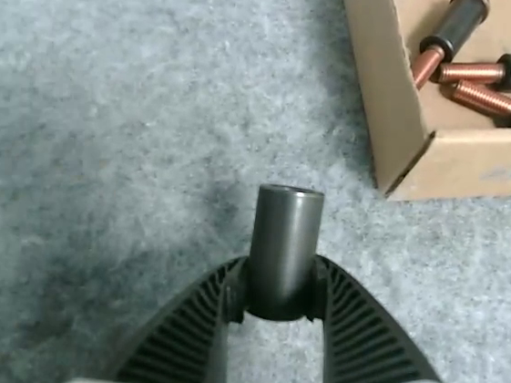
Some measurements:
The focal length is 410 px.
In the real world, how wide is the bare sleeve @ (x=284, y=245)? [centimetres]
Answer: 1.8cm or so.
Measure the bare sleeve @ (x=284, y=245) for me, longest side. [centimetres]
Answer: 3.8cm, roughly.
Give an estimate of the distance between the bare sleeve @ (x=284, y=245) and the box @ (x=389, y=90). [centimetres]
Answer: Straight line: 8.1cm.
Estimate how far from the lens the box @ (x=389, y=90) is. [centimetres]
Answer: Approximately 15.9cm.
